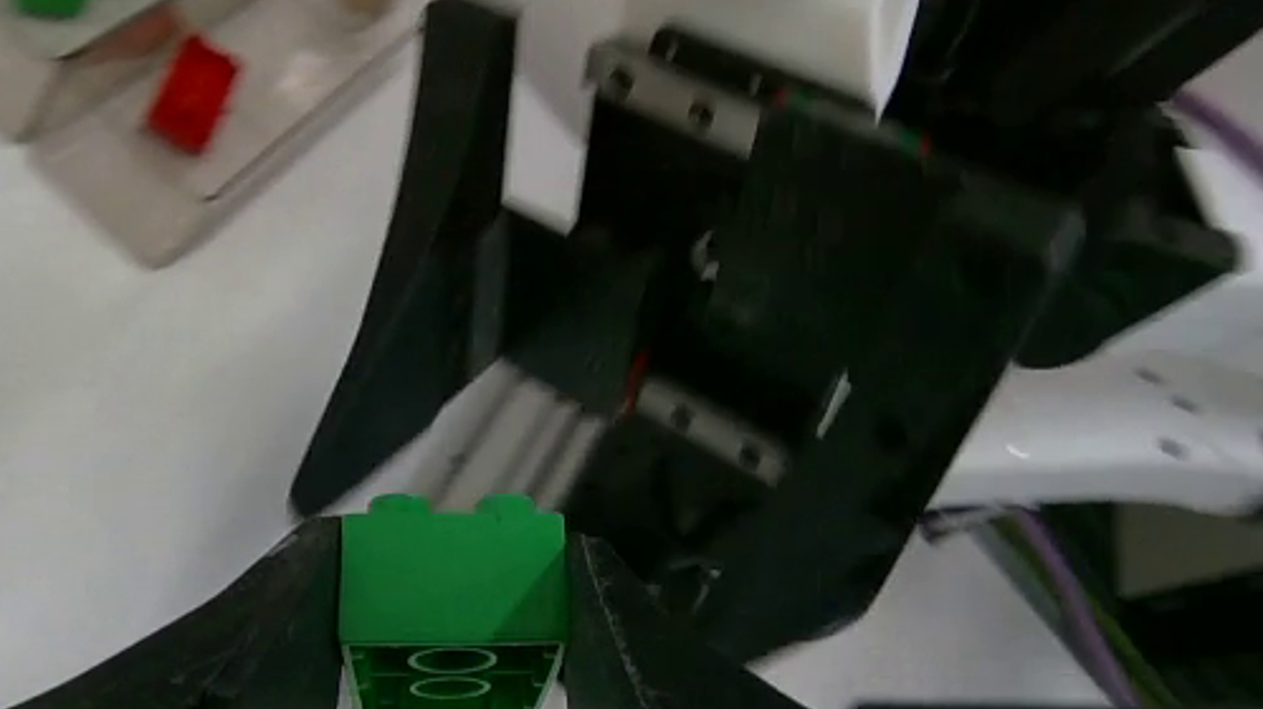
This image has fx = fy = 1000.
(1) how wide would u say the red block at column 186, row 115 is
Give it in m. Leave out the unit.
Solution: 0.028
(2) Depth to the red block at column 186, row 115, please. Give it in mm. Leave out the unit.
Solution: 469
